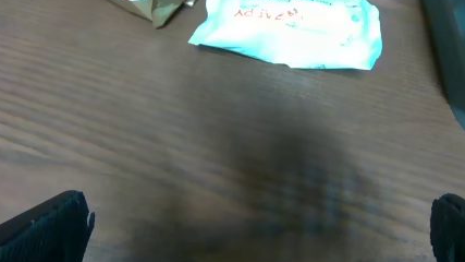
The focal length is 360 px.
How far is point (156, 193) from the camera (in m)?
0.191
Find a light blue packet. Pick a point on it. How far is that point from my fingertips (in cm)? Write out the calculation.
Where the fingertips would meet: at (256, 212), depth ≈ 9.5 cm
Light blue packet: at (302, 26), depth ≈ 23.4 cm
Ahead = object depth - fingertip depth = 23.4 - 9.5 = 13.9 cm
Right of the fingertips ≈ 2.9 cm
Down from the fingertips ≈ -7.4 cm
Distance = √(ahead² + right² + down²) = √(13.9² + 2.9² + (-7.4)²) = 16.0 cm
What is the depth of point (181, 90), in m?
0.230
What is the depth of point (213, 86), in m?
0.234
